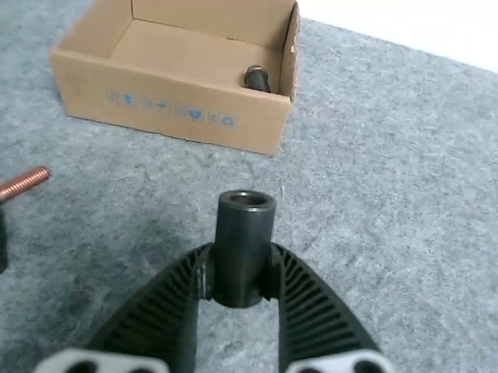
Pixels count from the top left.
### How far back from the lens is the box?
0.23 m

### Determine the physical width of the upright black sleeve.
0.02 m

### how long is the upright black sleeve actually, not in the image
0.04 m

